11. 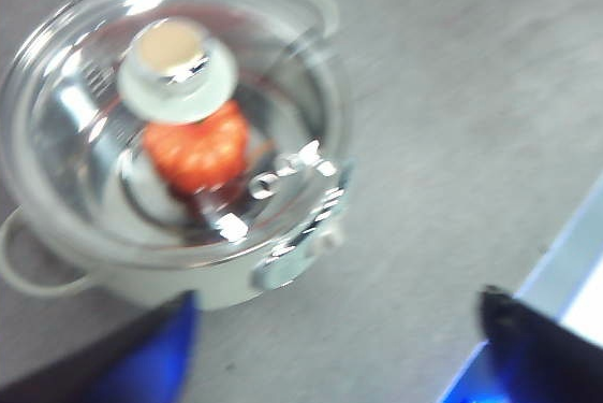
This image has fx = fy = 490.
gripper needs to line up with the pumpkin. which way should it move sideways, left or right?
left
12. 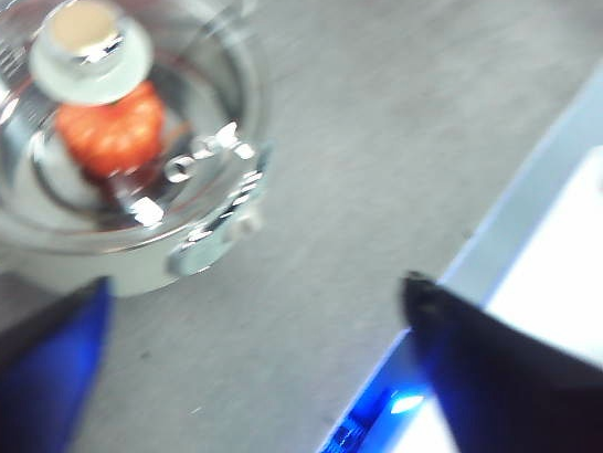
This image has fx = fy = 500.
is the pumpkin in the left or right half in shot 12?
left
